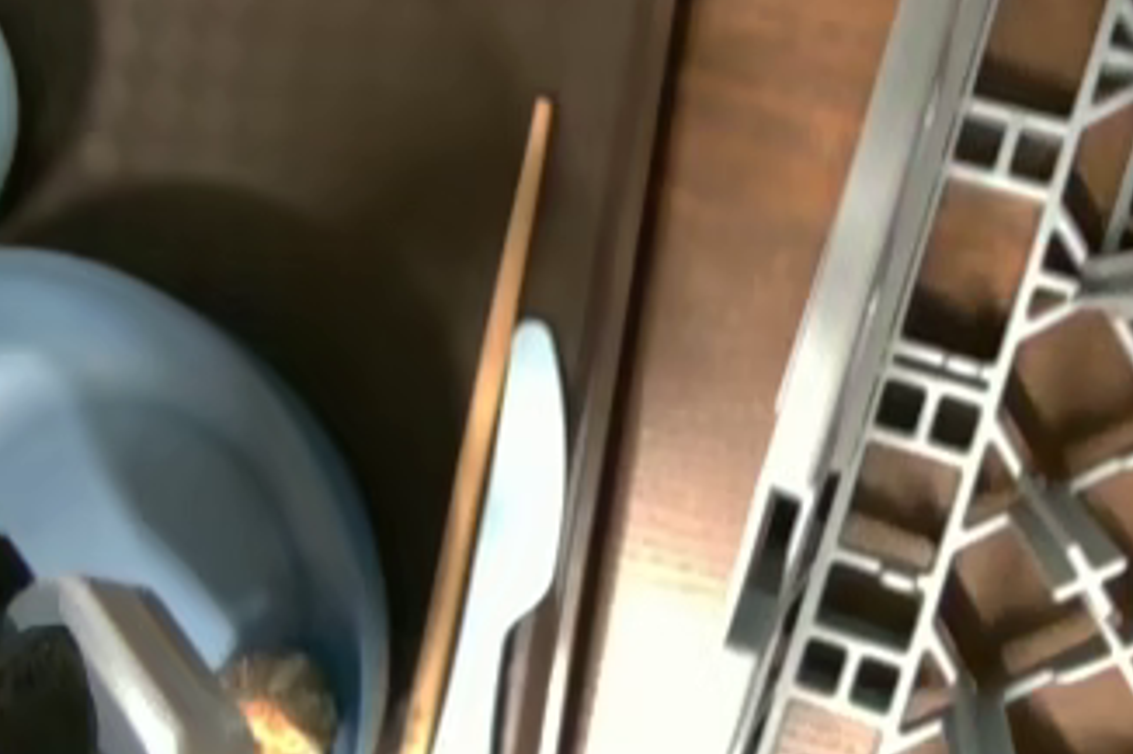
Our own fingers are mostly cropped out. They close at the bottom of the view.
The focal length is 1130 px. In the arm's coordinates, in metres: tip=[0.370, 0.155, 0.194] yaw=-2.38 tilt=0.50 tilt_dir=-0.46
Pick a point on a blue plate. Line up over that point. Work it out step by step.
Blue plate: at (8, 394)
Spot straight below the gripper: (804, 522)
Offset right in the image ≈ -0.234 m
Offset up in the image ≈ 0.017 m
Image right, in the arm's axes = (cos(yaw), sin(yaw)) = (cos(-2.38), sin(-2.38)) = (-0.724, -0.690)
Image up, in the arm's axes = (-sin(yaw), cos(yaw)) = (0.690, -0.724)
Move = offset right × image right + offset up × image up = -0.234 × (-0.724, -0.690) + 0.017 × (0.690, -0.724) = (0.181, 0.149) m
Goal = tip + move = (0.370, 0.155) + (0.181, 0.149) = (0.551, 0.304) m
Length of the move = √(0.181² + 0.149²) = 0.234 m
Lined up to begin with (within 0.02 m)? 0.234 ≥ 0.02, so no
